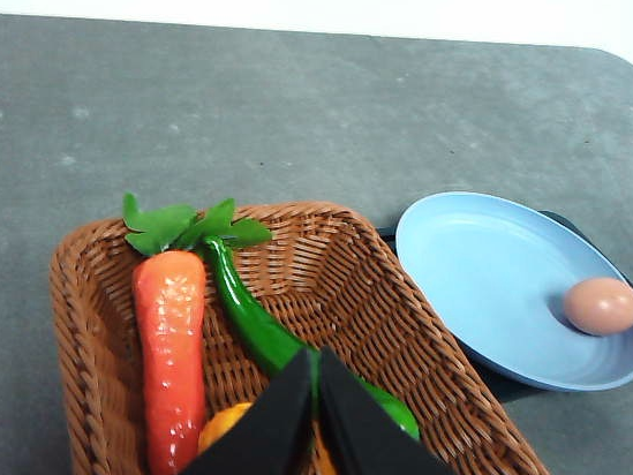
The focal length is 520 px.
[request] Tell me the distance from the viewpoint to the point at (302, 46). (Unit: millimeters) No need to be exact.
[reply] About 715 mm
[request] Tell me how far it is between the point at (302, 46) and the point at (262, 474). (Unit: millimeters) No need to be exact.
[reply] About 705 mm
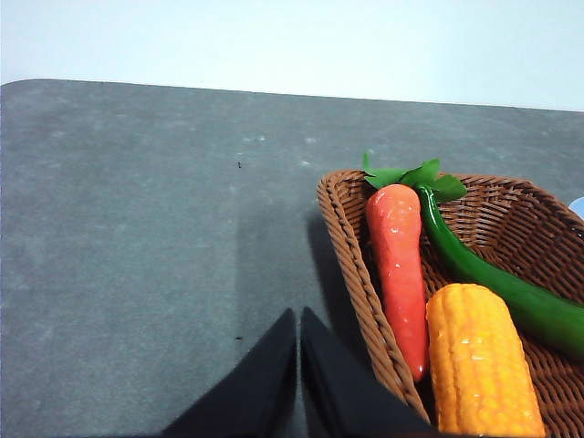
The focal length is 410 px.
[request] Tell me the distance from the viewpoint to the point at (21, 197). (Unit: millimeters) No need to be exact.
[reply] About 376 mm
[request] Tell me how far it is between the point at (21, 197) and the point at (385, 137). (Unit: millimeters) No need to be exact.
[reply] About 450 mm
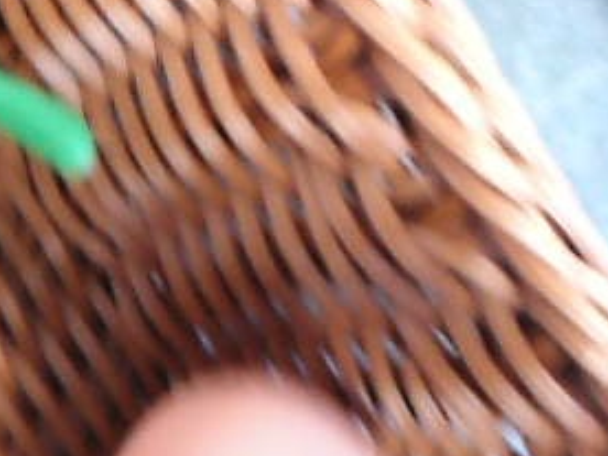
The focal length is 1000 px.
[request] Tell me the distance from the viewpoint to the point at (459, 42). (Unit: millimeters) No need to be exact.
[reply] About 112 mm
[request] Tell me how far it is between the point at (364, 435) and the point at (183, 364). (Unit: millimeters) No need to be exact.
[reply] About 34 mm
